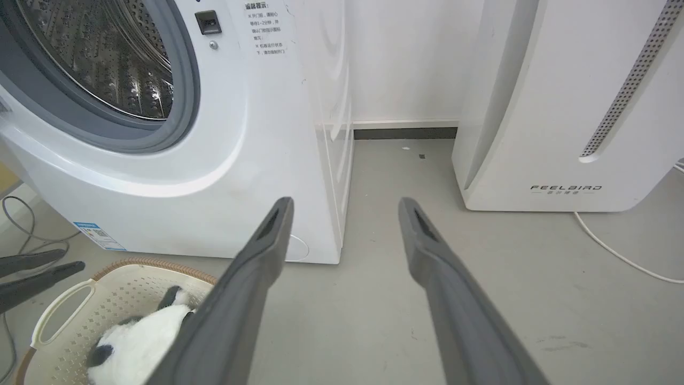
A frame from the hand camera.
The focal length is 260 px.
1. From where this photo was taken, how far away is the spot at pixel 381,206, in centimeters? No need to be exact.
71 centimeters
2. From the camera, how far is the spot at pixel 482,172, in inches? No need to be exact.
22 inches
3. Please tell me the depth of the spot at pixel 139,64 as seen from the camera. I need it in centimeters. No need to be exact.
58 centimeters
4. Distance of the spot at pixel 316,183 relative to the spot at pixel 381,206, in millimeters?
352 millimeters
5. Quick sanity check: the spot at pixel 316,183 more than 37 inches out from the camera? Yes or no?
No
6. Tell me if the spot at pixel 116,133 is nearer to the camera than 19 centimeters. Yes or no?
No
